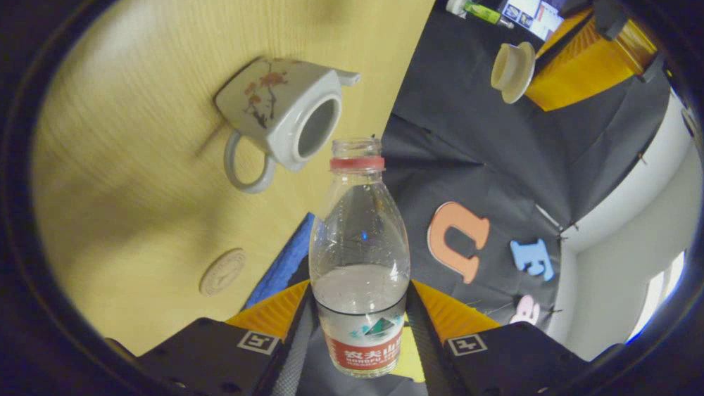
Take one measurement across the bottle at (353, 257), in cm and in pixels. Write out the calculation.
Actual size ≈ 5.3 cm
Edges: (309, 257), (409, 257)
Apparent size = 409 - 309 = 100 px
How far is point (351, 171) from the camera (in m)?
0.12
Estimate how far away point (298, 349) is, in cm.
8.3
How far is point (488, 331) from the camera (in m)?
0.07
